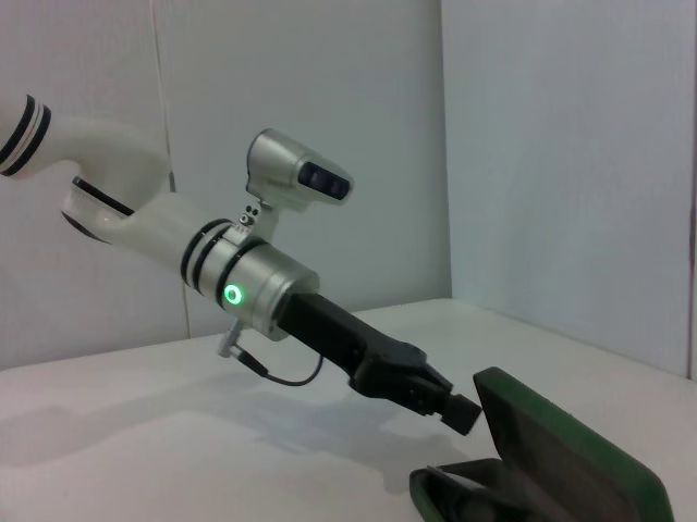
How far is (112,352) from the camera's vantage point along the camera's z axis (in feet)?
2.503

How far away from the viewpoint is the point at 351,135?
33.82 inches

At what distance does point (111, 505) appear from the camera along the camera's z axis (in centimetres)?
44.4

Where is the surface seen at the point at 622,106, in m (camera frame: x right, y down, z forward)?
(0.253, -0.149, 0.632)

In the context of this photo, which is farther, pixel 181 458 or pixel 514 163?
pixel 514 163

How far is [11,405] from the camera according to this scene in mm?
623

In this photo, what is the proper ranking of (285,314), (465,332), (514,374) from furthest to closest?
(465,332) > (514,374) > (285,314)

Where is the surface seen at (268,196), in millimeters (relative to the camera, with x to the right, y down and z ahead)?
(-65, -49, 486)

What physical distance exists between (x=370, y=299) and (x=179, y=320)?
264 millimetres

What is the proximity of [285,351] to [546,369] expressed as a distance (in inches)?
10.97

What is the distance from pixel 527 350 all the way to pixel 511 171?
22.0 centimetres

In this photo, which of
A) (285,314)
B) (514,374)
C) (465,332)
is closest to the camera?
(285,314)

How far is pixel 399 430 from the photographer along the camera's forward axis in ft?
1.747

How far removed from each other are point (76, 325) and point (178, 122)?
0.848 ft

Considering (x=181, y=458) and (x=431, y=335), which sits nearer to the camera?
(x=181, y=458)

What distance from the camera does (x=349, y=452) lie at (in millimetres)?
498

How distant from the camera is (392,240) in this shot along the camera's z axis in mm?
918

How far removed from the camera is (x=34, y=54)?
0.682m

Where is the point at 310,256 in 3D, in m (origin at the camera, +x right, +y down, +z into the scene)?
(-0.059, -0.009, 0.867)

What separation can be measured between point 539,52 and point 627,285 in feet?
0.880

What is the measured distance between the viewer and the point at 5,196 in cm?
69.6

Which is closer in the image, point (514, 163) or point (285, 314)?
point (285, 314)

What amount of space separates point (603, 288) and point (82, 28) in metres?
0.608
